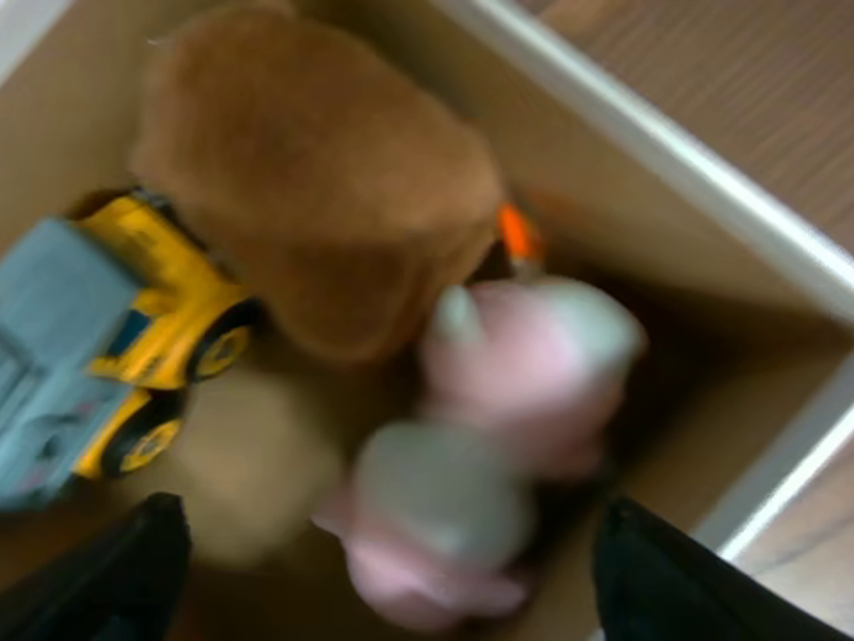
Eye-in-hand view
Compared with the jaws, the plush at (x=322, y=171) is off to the left.
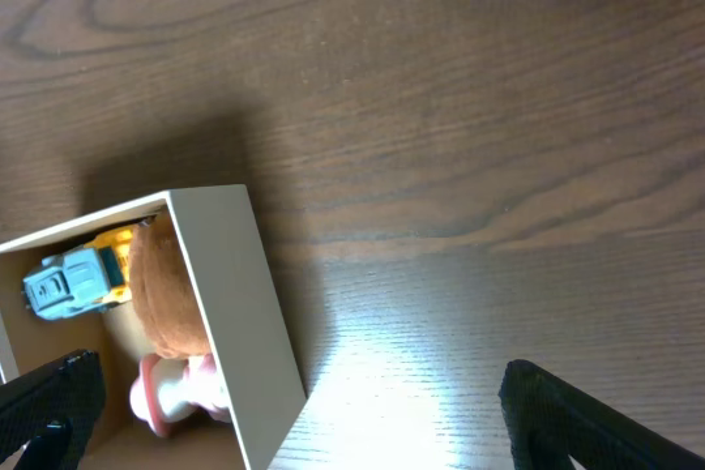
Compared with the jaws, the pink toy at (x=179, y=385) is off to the left.
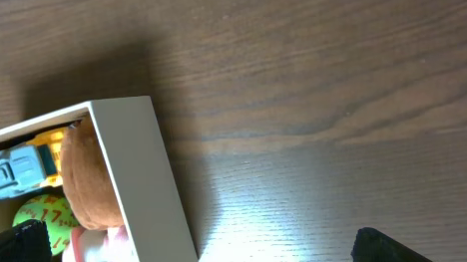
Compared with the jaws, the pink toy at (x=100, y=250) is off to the left.
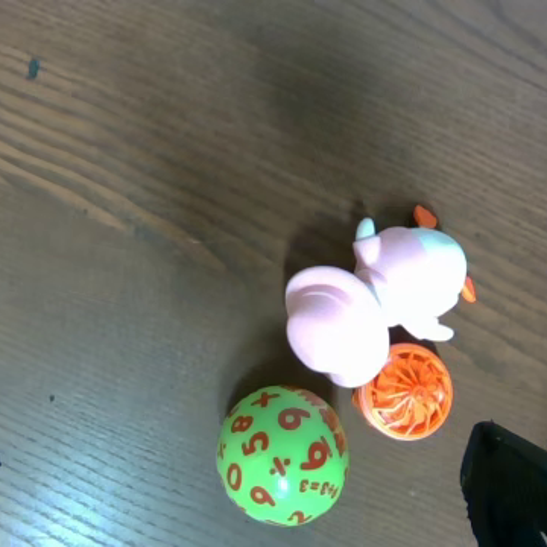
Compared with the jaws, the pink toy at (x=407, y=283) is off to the right.
